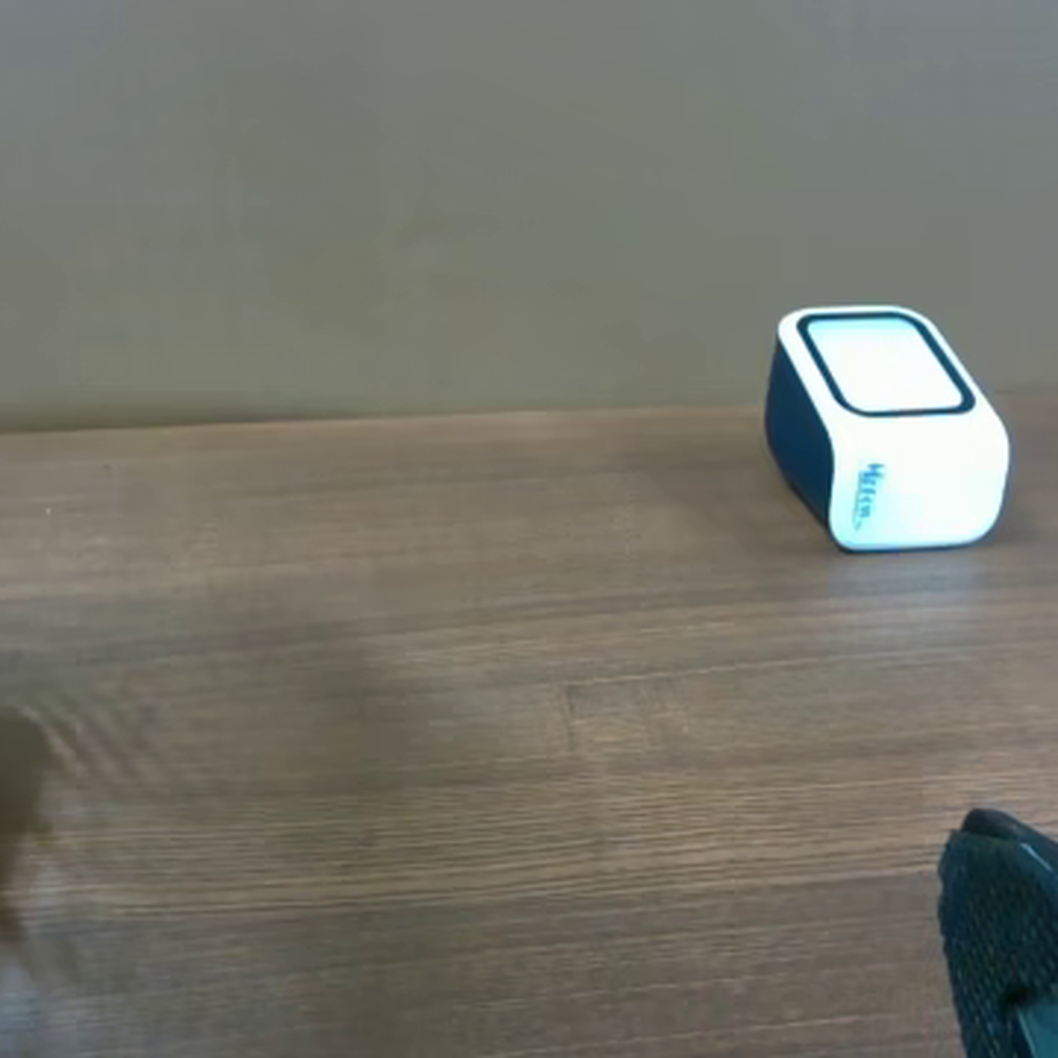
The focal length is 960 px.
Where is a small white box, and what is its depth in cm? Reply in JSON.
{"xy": [886, 436], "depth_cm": 44.9}
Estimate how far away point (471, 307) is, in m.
0.600
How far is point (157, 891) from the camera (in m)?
0.299
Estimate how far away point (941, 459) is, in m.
0.445
